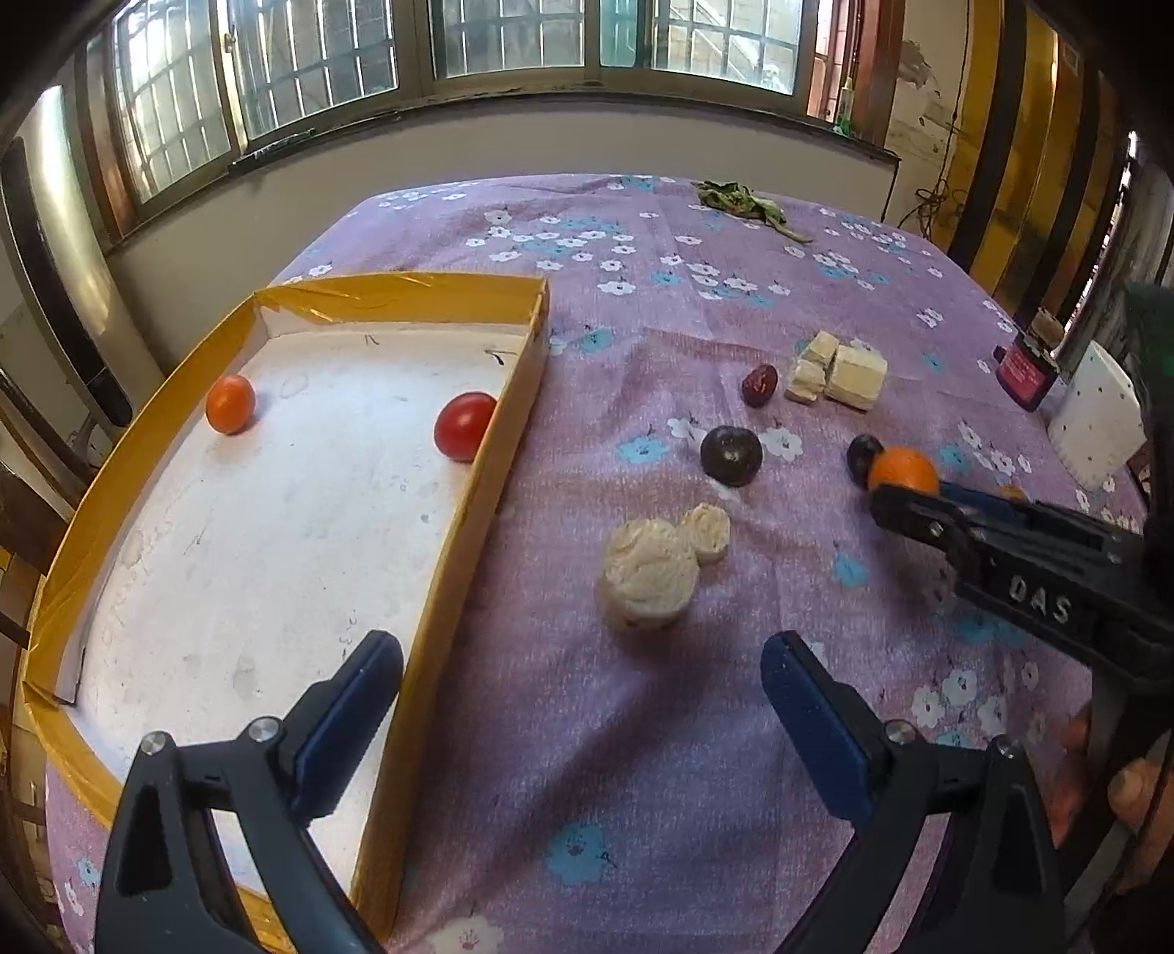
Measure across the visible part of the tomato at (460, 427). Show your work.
True span: about 3.1 cm
Opposite edges: (448, 458), (475, 391)
Apparent span = sqrt((475 - 448)^2 + (458 - 391)^2) = 72 px
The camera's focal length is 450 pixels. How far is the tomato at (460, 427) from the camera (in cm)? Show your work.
Depth = focal length * true span / apparent span = 450 * 3.1 / 72 = 19.4 cm
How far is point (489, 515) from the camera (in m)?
0.170
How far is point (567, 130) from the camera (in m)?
0.858
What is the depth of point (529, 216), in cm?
38.7
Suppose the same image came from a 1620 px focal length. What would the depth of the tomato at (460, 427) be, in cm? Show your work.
Depth = focal length * true span / apparent span = 1620 * 3.1 / 72 = 69.8 cm
